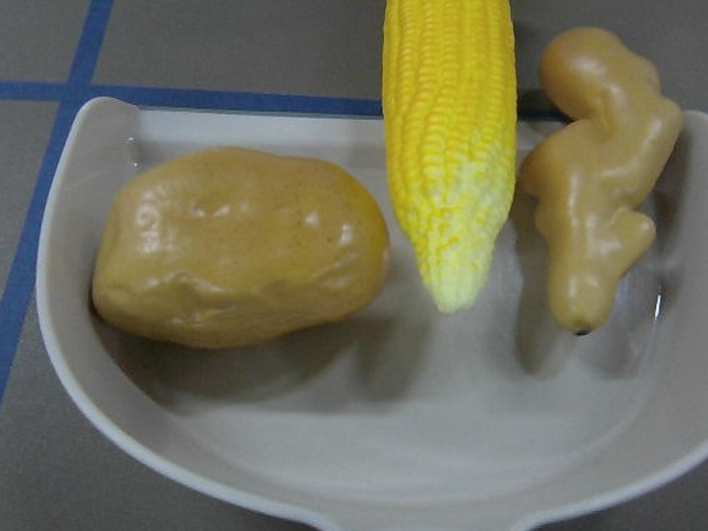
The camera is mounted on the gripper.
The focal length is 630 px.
Which is the more faraway one, the surface at (313, 150) or the surface at (346, 179)? Answer: The surface at (313, 150)
How far away does the surface at (411, 385) sit from the point where this was shot? No need to be exact. Answer: 8 in
What's the camera depth reading for the surface at (6, 244)? No need to be exact. Answer: 9 in
